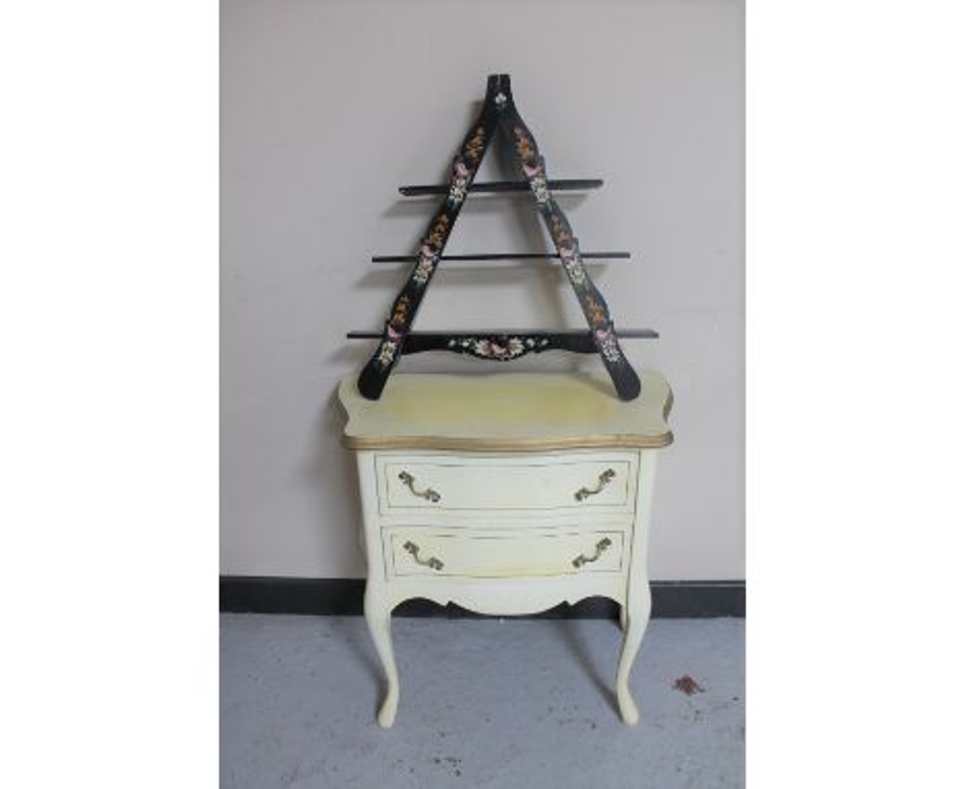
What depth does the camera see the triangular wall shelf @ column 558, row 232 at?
approximately 5 feet
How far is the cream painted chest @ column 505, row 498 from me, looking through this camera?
approximately 5 feet
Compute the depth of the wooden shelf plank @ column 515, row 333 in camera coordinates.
approximately 5 feet
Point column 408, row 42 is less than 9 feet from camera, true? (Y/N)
Y
